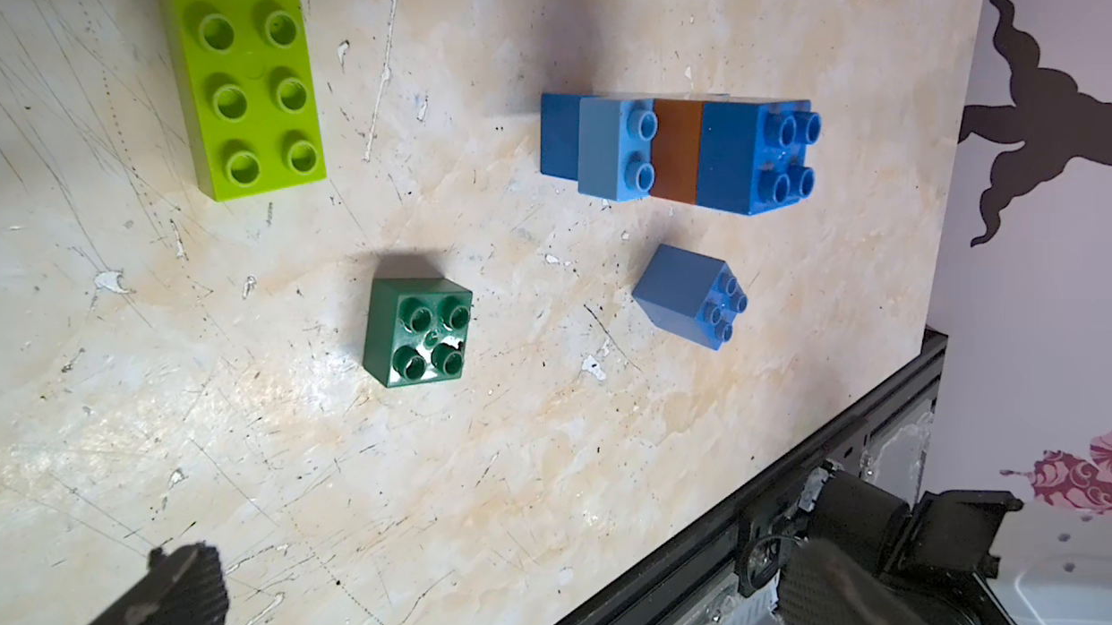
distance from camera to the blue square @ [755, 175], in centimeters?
18.0 cm.
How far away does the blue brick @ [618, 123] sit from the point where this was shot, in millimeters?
196 mm.
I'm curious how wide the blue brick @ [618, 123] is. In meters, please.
0.024 m.
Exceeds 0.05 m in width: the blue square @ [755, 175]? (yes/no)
No.
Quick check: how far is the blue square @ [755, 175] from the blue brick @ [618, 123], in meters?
0.045 m.
